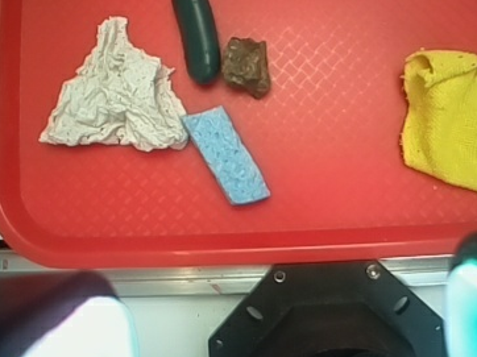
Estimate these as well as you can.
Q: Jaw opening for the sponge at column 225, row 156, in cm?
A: From the image, the width of the sponge at column 225, row 156 is estimated at 2.7 centimeters.
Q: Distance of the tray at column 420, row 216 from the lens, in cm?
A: The tray at column 420, row 216 lies at roughly 28.7 centimeters from the camera.
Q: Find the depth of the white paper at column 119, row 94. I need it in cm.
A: The white paper at column 119, row 94 has a depth from the camera of 27.5 centimeters.
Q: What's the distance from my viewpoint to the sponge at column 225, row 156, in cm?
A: The distance between the lens and the sponge at column 225, row 156 is 27.7 centimeters.
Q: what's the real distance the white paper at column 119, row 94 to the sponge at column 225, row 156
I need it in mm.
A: The Euclidean distance from the white paper at column 119, row 94 to the sponge at column 225, row 156 measures 79 millimeters.
